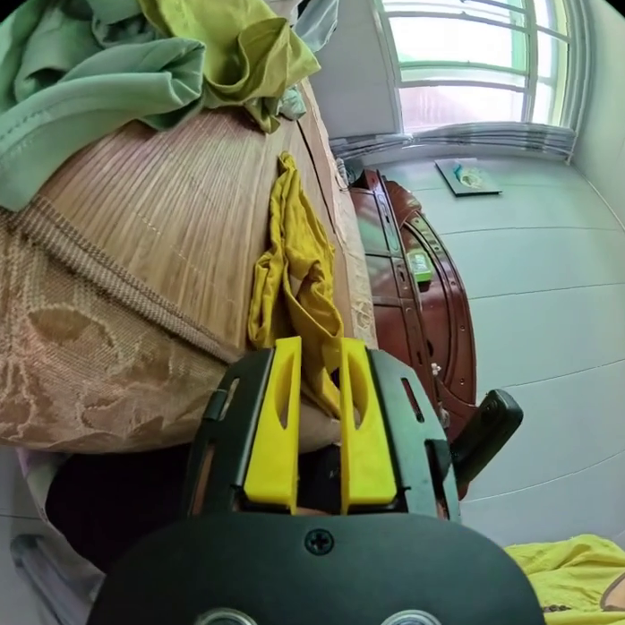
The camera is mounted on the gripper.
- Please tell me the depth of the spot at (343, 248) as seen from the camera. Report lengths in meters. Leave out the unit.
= 1.29
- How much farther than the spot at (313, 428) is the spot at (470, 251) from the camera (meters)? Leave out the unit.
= 1.29
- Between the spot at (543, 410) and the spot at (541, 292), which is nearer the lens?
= spot at (543, 410)
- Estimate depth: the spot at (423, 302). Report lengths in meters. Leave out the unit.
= 1.53
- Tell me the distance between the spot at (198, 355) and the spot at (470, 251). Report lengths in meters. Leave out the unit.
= 2.07
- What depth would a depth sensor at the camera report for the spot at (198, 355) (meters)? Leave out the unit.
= 0.16
